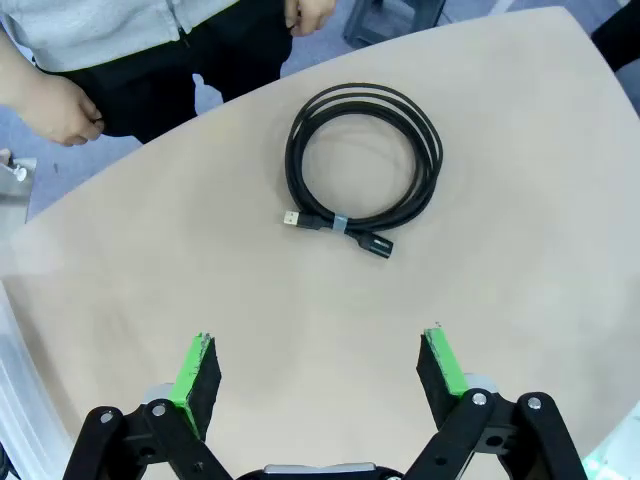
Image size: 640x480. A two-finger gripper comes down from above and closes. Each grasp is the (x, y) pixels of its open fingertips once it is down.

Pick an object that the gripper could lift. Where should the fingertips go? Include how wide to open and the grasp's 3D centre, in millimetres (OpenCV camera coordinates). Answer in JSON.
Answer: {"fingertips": [[402, 189], [434, 208]], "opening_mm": 38, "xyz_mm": [98, -47, 348]}

